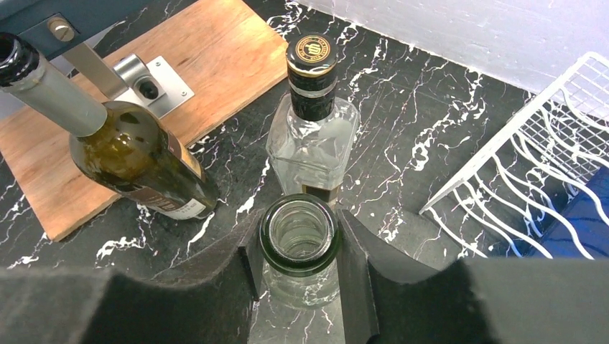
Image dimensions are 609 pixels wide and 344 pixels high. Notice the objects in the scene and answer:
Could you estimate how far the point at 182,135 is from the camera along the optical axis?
45.1 centimetres

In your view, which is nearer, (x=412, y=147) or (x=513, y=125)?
(x=513, y=125)

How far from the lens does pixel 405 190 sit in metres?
0.426

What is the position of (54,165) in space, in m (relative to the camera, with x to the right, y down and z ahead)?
(-0.357, -0.013, 0.440)

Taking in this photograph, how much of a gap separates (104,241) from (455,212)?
471 millimetres

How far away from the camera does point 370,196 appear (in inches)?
16.71

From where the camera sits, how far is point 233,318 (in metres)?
0.078

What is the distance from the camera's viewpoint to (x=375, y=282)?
0.209 ft

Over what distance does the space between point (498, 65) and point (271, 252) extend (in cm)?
50.4

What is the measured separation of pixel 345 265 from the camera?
106mm

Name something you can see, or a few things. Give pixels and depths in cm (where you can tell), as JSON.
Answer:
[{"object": "wooden board", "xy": [179, 72], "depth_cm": 48.8}, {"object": "clear glass wine bottle", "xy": [299, 235]}, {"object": "square clear bottle", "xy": [312, 136]}]

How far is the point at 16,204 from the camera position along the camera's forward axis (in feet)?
1.428

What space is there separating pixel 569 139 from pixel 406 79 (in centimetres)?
24.7

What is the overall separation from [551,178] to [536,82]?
5.80 inches

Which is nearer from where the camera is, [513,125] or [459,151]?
[513,125]

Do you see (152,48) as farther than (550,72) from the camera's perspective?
Yes

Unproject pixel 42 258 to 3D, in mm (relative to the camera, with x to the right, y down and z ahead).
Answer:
(-349, 111, 409)

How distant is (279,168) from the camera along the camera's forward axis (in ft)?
0.901
